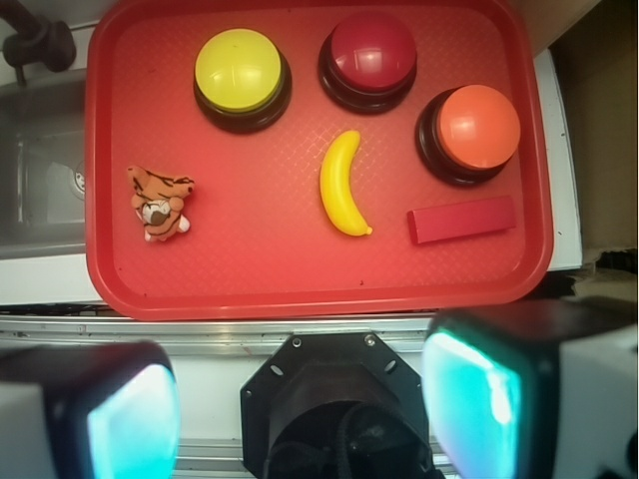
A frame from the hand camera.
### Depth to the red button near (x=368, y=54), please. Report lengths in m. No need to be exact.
0.27

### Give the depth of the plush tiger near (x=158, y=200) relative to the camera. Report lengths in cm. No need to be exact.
28

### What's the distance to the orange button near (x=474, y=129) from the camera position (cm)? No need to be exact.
27

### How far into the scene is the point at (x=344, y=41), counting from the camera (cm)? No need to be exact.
27

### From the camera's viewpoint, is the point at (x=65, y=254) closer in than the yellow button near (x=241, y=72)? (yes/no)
no

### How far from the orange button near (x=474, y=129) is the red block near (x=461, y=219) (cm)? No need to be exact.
8

